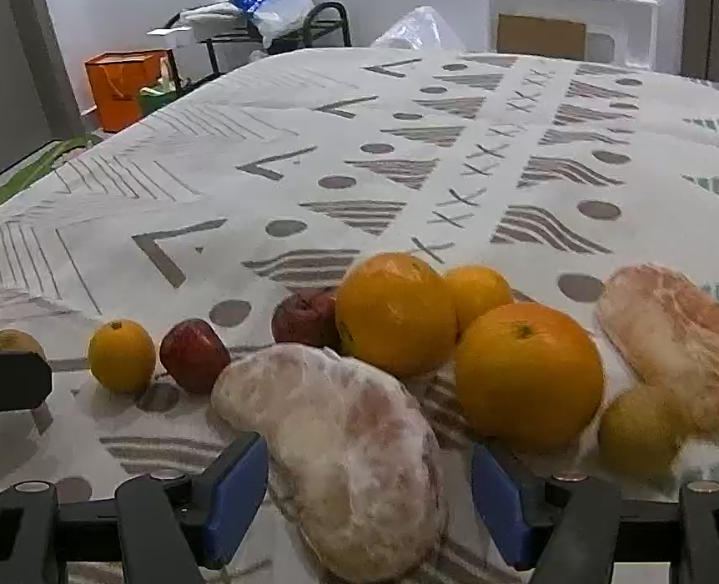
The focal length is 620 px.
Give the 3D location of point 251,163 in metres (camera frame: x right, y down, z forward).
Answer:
(-0.060, -0.072, 0.338)

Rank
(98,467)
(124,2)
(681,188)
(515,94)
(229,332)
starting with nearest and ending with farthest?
(98,467) < (229,332) < (681,188) < (515,94) < (124,2)

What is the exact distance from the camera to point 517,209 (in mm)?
255

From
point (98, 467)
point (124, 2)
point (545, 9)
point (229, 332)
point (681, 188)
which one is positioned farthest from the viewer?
point (124, 2)

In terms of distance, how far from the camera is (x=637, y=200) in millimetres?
251

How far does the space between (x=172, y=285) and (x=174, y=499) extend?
0.17 m

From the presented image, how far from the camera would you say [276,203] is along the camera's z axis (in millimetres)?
291

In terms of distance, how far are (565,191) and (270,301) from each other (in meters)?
0.14

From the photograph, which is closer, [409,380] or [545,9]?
[409,380]

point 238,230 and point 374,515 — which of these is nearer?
point 374,515

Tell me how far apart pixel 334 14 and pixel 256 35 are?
0.25 meters

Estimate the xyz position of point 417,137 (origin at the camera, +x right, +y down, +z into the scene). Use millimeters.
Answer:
(32, -86, 338)

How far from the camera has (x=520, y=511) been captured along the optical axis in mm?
92

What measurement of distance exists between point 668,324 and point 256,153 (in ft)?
0.81

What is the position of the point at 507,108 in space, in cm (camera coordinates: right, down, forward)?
(8.9, -11.0, 35.6)

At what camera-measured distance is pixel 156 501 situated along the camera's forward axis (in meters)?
0.08

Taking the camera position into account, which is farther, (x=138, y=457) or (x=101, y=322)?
(x=101, y=322)

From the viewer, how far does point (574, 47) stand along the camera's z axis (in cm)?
147.1

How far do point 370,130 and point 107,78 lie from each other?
7.704 feet

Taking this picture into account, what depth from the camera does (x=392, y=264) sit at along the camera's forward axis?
19.1cm

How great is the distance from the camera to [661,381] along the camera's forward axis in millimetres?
172

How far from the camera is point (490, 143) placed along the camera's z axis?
0.32 metres

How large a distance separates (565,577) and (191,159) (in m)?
0.34
